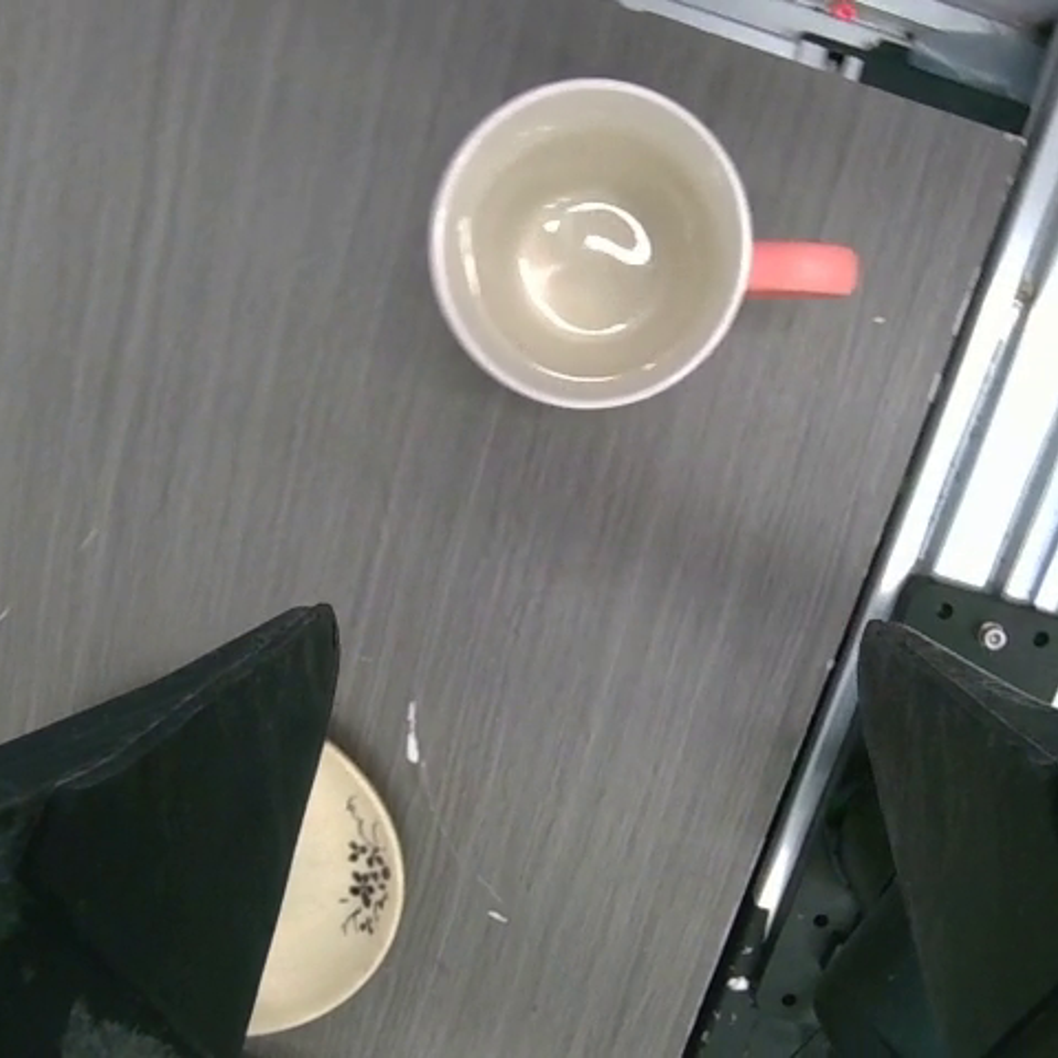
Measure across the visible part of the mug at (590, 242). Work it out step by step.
Actual size ≈ 8.4 cm
Edges: (445, 319), (734, 168)
Apparent size = √((734 − 445)² + (319 − 168)²) = 326 px
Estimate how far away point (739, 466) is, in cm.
36.2
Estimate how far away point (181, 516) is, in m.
0.365
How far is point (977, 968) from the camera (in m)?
0.102
